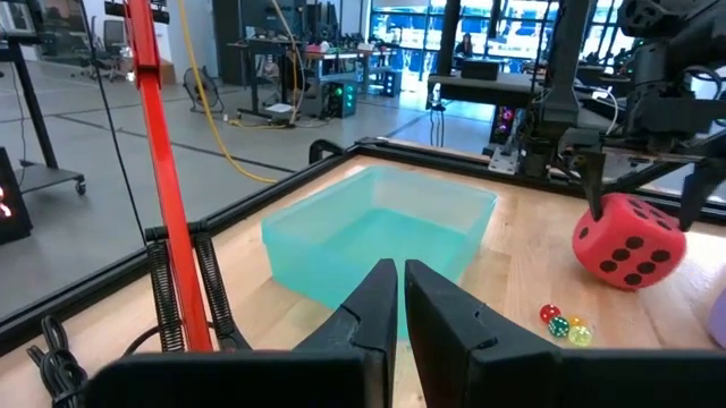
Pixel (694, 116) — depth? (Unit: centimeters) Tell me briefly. That's 34.0 centimeters.
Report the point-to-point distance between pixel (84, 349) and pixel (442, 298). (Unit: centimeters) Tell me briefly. 34.1 centimeters or so.
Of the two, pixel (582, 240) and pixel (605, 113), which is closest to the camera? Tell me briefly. Should be pixel (582, 240).
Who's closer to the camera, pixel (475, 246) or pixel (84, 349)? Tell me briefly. Pixel (84, 349) is closer.
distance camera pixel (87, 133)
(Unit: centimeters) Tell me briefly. 357.4 centimeters, roughly.
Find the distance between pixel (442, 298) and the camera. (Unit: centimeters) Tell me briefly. I'd estimate 7.9 centimeters.
